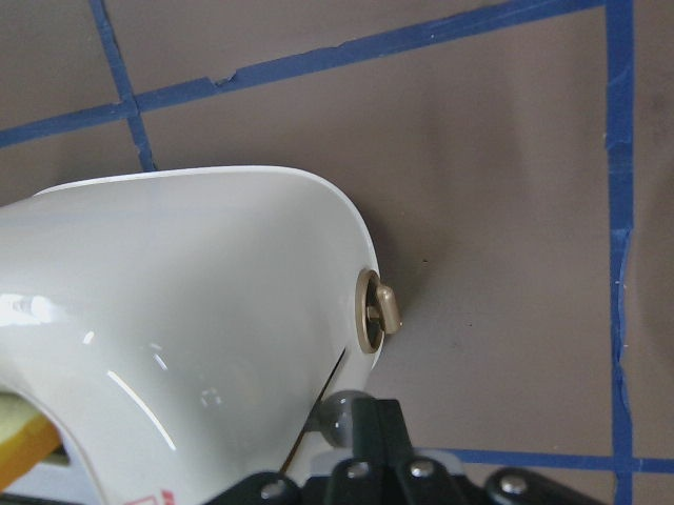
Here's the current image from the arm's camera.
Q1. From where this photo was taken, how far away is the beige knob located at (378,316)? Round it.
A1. 0.23 meters

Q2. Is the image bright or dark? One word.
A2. Bright

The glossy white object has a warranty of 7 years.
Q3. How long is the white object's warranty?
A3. Its warranty is 7 years.

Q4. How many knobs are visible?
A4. Just one

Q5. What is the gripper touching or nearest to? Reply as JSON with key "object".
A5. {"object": "glossy white curved object"}

